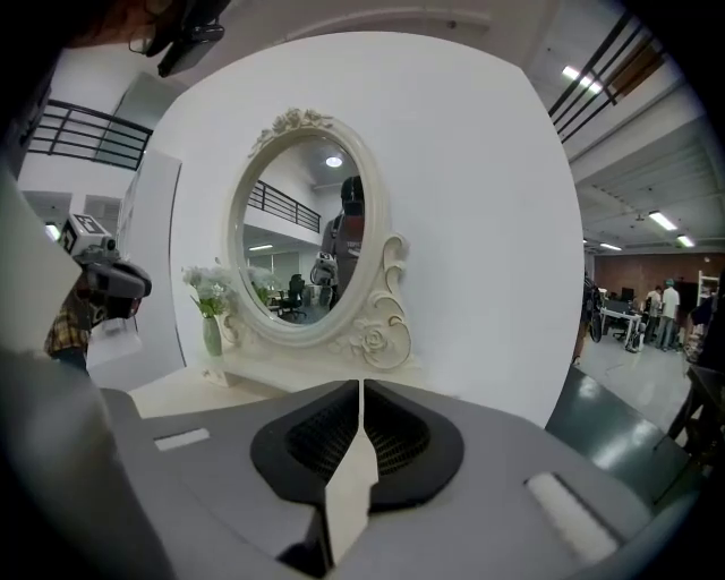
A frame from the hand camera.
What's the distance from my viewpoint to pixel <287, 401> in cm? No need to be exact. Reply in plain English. The camera is 8 cm from pixel <287, 401>.
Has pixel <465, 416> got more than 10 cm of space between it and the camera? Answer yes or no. no
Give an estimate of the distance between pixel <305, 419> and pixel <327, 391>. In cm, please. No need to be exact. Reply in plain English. roughly 3 cm
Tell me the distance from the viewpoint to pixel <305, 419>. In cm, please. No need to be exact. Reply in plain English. It's roughly 6 cm from the lens.
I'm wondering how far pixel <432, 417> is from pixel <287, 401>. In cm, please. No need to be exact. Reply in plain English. That's roughly 7 cm.
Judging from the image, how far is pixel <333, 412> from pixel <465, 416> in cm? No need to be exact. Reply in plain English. Roughly 6 cm.
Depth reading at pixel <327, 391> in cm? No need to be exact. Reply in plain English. About 9 cm.
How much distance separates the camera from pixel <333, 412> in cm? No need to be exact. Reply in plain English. 8 cm.
